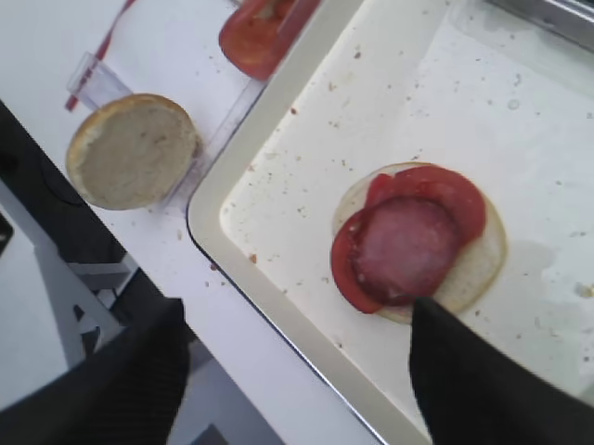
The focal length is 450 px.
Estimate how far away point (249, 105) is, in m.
0.306
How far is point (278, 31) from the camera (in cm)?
28.5
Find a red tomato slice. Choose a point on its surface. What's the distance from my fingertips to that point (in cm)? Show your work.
Where the fingertips would meet: at (298, 333), depth: about 11.9 cm
Red tomato slice: at (438, 184), depth: about 23.7 cm
Ahead = object depth - fingertip depth = 23.7 - 11.9 = 11.8 cm
Right of the fingertips: about 7.3 cm
Down from the fingertips: about -4.5 cm
Straight-line distance = sqrt(ahead^2 + right^2 + down^2) = sqrt(11.8^2 + 7.3^2 + (-4.5)^2) = 14.6 cm
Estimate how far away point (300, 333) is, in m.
0.273
